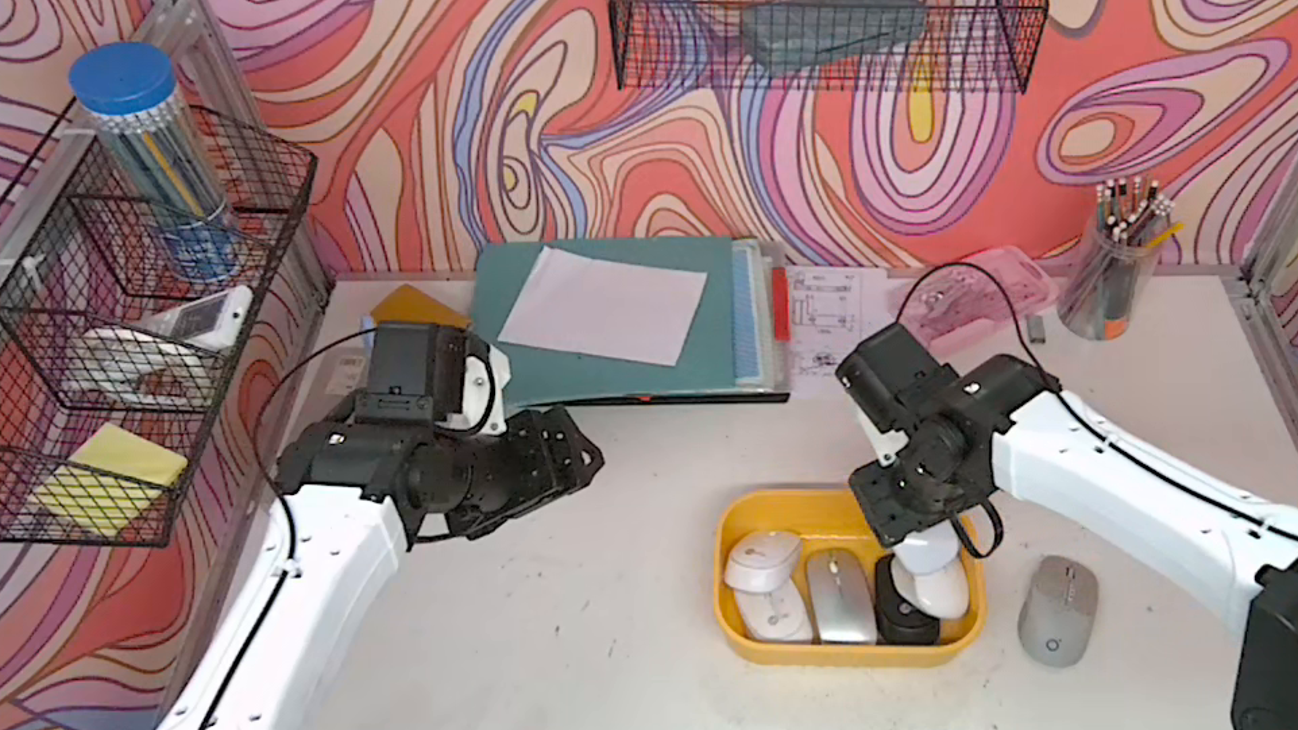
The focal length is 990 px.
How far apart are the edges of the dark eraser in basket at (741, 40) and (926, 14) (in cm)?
17.0
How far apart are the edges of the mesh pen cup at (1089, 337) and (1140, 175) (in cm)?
19.3
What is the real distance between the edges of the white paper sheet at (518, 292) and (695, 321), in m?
0.210
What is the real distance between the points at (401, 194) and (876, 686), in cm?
76.8
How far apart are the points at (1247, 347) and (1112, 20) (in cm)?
42.4
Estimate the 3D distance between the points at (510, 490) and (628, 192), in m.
0.552
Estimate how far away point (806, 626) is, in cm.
91.2
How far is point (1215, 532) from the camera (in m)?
0.517
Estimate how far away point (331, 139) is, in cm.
111.2
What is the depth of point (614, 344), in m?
1.102
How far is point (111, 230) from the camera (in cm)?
75.1
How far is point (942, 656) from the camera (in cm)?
90.5
